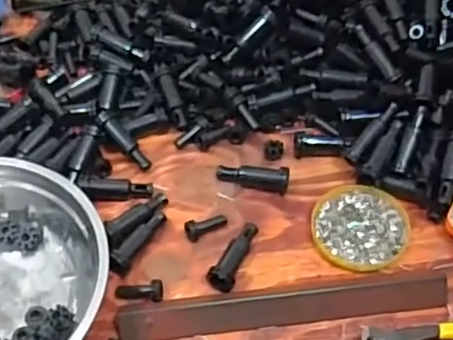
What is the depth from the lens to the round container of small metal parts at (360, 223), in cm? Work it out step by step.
Edge pixels: (310, 228), (410, 228)
Actual span across the line of sight ≈ 8.8 cm
Apparent span = 410 - 310 = 100 px
Focal length ≈ 630 px
Distance from the camera = focal length * actual span / apparent span = 630 * 8.8 / 100 = 55.4 cm
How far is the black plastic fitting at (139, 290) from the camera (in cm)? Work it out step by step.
Edge pixels: (114, 290), (164, 290)
Actual span across the line of sight ≈ 4.1 cm
Apparent span = 164 - 114 = 50 px
Distance from the camera = focal length * actual span / apparent span = 630 * 4.1 / 50 = 51.7 cm
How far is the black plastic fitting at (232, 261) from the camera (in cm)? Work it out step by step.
Edge pixels: (249, 222), (217, 291)
Actual span across the line of sight ≈ 6.4 cm
Apparent span = sqrt((249 - 217)^2 + (291 - 222)^2) = 76 px
Distance from the camera = focal length * actual span / apparent span = 630 * 6.4 / 76 = 53.1 cm
